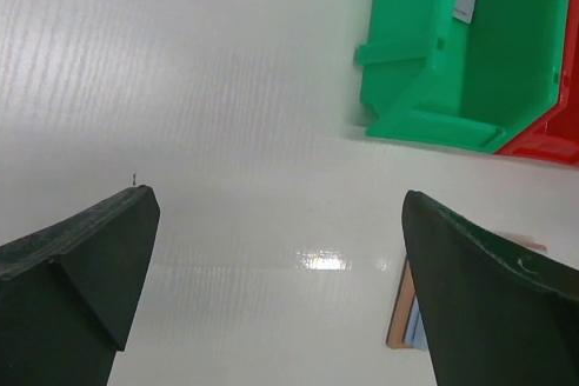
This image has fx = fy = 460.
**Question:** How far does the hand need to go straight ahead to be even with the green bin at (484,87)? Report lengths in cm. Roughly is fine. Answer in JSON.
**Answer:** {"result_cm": 18}

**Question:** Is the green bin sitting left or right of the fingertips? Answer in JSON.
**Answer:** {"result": "right"}

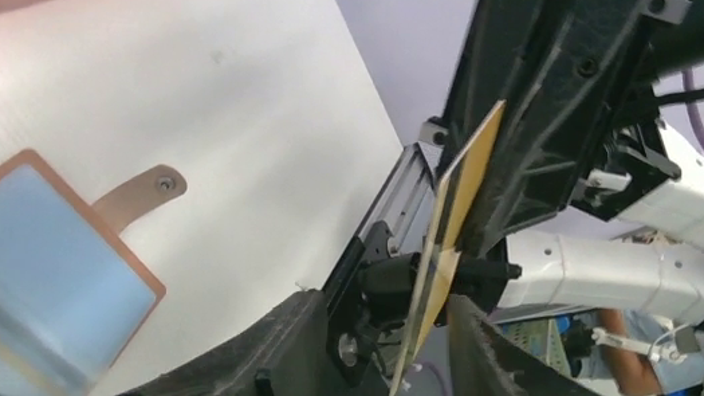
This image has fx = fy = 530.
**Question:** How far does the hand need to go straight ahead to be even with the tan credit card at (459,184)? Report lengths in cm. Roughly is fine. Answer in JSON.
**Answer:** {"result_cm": 3}

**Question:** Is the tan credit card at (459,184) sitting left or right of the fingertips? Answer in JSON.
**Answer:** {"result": "right"}

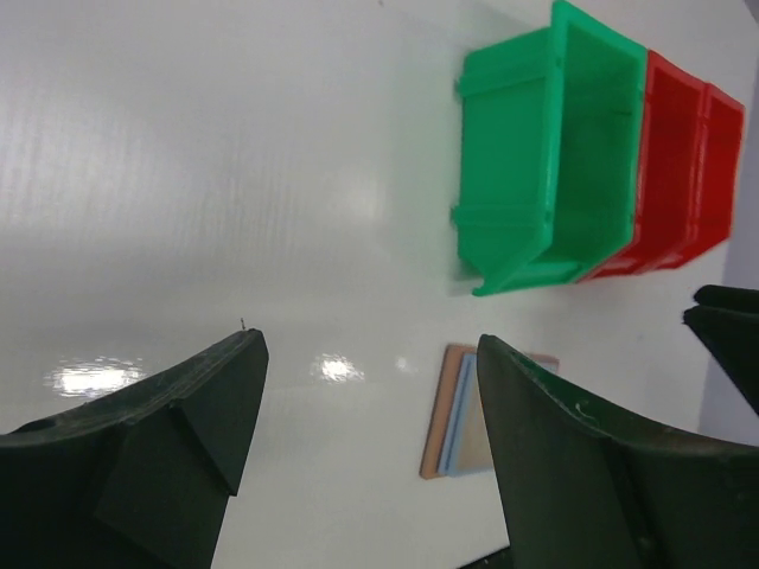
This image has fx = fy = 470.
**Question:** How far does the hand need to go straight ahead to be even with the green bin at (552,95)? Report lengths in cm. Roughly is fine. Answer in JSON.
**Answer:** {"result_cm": 18}

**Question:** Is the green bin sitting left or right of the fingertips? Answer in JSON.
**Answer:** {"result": "right"}

